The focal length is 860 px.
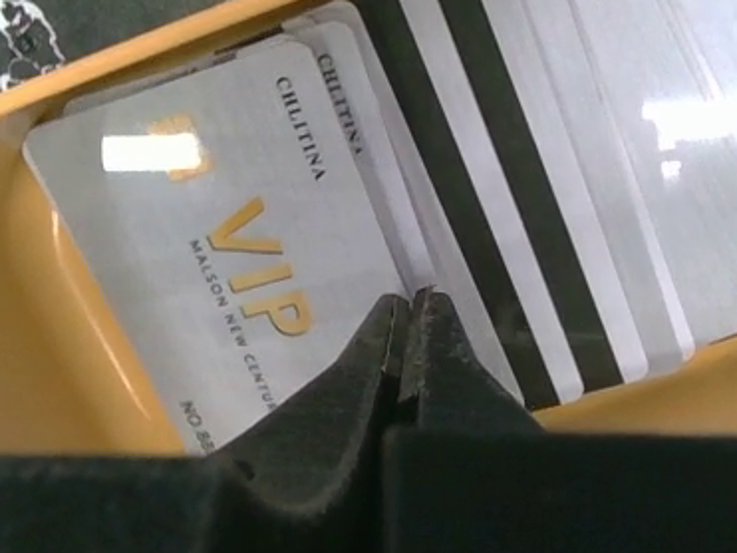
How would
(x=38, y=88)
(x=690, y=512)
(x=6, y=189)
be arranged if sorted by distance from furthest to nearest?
(x=6, y=189) > (x=38, y=88) > (x=690, y=512)

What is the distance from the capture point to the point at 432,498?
33 millimetres

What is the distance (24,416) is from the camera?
0.154 m

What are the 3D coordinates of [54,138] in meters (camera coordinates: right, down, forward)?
(-0.052, -0.023, 0.147)

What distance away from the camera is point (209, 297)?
156mm

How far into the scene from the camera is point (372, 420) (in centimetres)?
8.8

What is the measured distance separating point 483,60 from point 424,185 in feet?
0.077

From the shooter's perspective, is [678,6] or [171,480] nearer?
[171,480]

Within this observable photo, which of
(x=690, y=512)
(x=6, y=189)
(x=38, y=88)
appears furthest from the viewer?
(x=6, y=189)

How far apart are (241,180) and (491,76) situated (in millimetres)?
45

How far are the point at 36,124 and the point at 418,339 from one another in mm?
76

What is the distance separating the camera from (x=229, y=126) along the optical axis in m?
0.144

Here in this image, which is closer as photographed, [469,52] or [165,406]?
[469,52]

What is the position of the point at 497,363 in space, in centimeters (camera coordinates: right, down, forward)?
(2.4, 1.6, 15.7)

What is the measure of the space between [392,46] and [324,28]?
0.037ft

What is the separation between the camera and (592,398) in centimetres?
16.2

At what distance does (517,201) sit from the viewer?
146 millimetres

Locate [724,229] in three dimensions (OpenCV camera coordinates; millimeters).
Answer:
(62, -8, 145)

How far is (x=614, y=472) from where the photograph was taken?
33 mm

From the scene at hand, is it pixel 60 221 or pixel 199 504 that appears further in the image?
pixel 60 221

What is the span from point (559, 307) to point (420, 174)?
0.114ft

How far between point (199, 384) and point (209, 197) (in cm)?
3.6

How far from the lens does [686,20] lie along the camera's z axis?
0.134m
